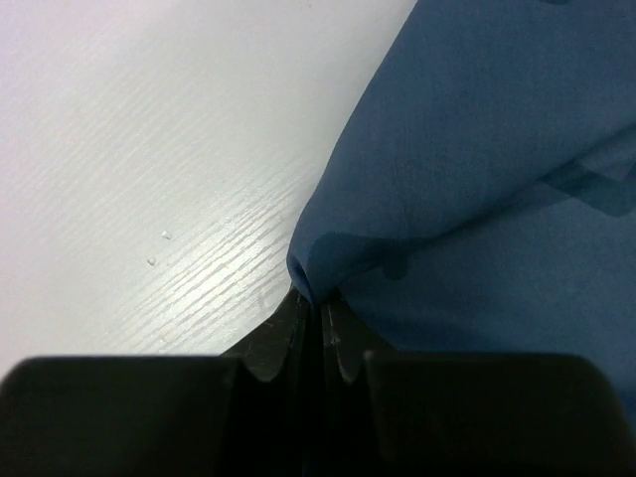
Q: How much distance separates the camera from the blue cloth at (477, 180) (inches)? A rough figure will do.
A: 5
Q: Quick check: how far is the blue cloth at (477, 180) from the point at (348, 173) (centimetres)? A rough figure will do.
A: 5
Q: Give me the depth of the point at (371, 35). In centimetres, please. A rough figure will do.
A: 15
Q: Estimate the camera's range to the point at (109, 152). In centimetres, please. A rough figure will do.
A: 16
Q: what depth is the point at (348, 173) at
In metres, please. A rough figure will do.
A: 0.14
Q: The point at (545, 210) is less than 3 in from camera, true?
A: no
